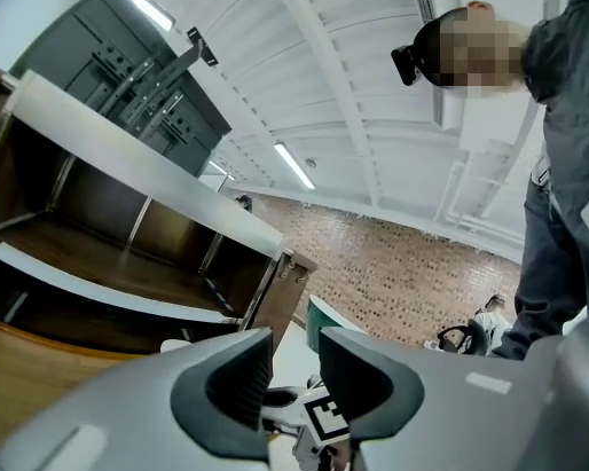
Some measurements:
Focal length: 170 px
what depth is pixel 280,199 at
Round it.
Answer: 5.0 m, roughly.
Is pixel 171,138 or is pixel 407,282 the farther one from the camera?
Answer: Looks like pixel 407,282.
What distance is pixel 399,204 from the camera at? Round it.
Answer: About 3.1 m from the camera.
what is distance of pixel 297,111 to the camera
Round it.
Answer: The camera is 2.3 m from pixel 297,111.
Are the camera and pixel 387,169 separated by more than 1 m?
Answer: yes
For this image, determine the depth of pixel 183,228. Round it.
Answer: I'd estimate 0.7 m.
